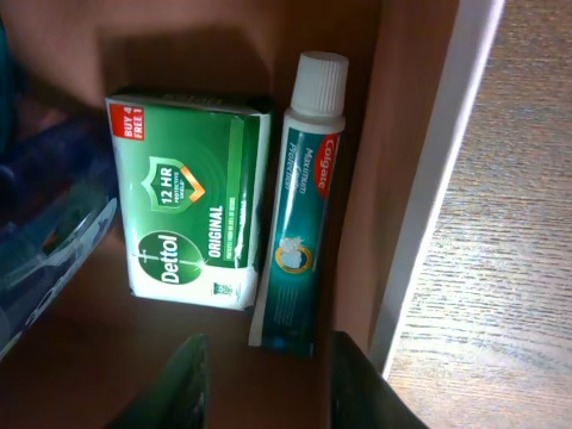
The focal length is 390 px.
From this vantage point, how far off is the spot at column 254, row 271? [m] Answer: 0.160 meters
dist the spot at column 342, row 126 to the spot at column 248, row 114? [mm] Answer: 33 millimeters
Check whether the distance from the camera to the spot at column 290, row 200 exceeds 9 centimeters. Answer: yep
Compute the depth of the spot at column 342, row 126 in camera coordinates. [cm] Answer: 13.5 centimeters
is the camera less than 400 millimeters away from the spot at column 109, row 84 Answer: yep
